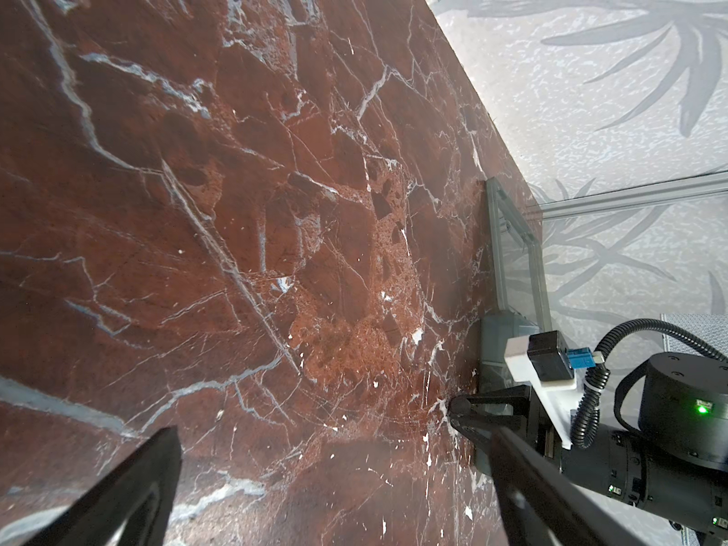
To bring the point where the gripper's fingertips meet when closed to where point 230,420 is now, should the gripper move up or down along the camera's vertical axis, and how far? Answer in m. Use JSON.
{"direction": "down", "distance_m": 0.026}

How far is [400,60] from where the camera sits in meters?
0.32

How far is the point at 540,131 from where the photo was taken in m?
0.61

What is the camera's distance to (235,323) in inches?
6.65

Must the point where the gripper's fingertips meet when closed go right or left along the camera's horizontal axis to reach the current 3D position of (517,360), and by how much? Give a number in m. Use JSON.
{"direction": "right", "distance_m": 0.141}

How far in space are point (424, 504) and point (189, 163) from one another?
0.35 metres

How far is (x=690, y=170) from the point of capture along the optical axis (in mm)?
682

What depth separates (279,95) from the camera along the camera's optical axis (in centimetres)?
20.0

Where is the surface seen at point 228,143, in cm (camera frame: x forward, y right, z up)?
(17.1, -7.9, 7.0)

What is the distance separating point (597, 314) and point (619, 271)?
0.333 ft

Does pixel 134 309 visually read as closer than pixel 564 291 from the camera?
Yes

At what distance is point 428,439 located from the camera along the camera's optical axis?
327 mm

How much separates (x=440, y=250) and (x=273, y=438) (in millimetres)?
264

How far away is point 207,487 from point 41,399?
0.09m

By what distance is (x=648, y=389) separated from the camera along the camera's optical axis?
0.892 feet

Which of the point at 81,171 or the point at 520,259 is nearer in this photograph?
the point at 81,171

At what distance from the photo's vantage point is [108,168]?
4.96 inches

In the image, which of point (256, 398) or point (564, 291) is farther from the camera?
point (564, 291)

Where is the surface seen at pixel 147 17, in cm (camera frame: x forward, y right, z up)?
(14.0, -10.6, 11.7)

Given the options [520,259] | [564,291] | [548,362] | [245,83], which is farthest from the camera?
[564,291]

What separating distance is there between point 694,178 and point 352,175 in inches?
32.70

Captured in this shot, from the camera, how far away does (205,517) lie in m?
0.15

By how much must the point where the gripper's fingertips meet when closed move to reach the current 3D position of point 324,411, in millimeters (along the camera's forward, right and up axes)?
(123, -21, -43)

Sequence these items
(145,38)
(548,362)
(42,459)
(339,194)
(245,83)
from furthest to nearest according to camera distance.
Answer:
(548,362) → (339,194) → (245,83) → (145,38) → (42,459)

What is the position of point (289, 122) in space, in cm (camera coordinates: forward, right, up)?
(20.6, -5.2, 9.7)

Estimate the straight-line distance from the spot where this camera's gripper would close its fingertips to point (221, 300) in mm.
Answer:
105

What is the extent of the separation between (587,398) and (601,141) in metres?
0.55
